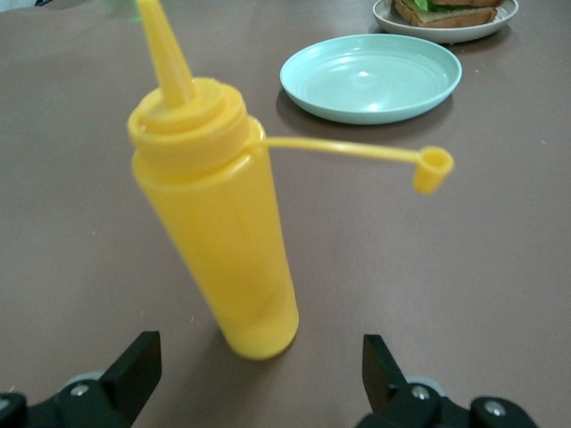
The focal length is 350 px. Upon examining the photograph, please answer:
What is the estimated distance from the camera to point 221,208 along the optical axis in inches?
4.19

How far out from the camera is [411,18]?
1.630ft

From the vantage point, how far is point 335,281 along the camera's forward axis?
0.232 meters

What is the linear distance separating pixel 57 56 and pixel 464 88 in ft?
2.103

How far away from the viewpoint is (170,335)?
0.217 m

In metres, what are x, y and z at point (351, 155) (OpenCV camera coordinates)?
(0.060, -0.056, 0.321)

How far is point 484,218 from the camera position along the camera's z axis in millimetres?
255

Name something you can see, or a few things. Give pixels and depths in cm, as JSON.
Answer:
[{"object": "bottle", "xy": [216, 224], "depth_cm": 11.0}]

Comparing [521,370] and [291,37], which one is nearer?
[521,370]

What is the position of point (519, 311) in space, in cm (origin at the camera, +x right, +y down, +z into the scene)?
(13.9, 5.8, 20.5)

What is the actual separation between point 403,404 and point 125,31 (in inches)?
29.98

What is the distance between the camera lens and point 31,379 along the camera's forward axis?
0.206 m

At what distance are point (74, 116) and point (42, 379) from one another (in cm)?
34.2

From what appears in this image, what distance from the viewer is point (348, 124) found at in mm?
356

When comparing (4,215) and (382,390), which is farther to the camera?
(4,215)

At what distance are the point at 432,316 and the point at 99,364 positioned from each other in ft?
0.671

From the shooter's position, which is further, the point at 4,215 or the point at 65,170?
the point at 65,170

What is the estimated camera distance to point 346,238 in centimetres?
25.6
